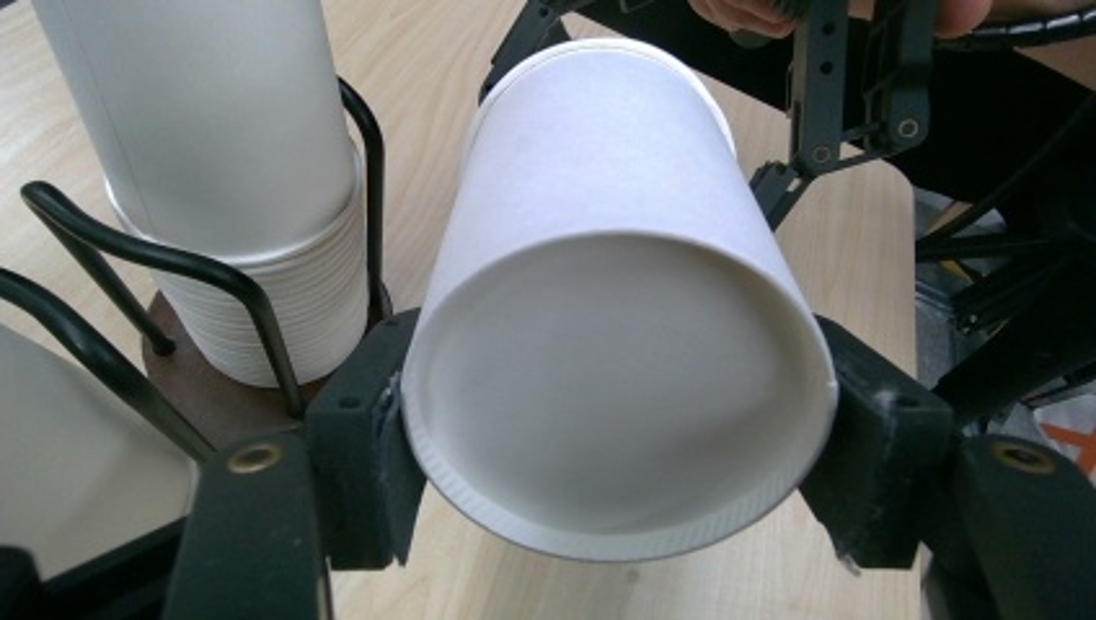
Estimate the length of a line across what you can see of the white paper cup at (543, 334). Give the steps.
Physical size ≈ 5.3 cm
Endpoints: (404, 398), (771, 232)
Size in pixels = √((771 − 404)² + (398 − 232)²) = 403 px
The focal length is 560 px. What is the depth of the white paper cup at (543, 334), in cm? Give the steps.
Depth = focal length × physical size / size in pixels = 560 × 5.3 / 403 = 7.4 cm
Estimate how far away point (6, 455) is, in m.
0.110
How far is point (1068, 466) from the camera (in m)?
0.061
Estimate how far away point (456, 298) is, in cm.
6.9
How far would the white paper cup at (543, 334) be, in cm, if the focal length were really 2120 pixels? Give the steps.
Depth = focal length × physical size / size in pixels = 2120 × 5.3 / 403 = 27.9 cm
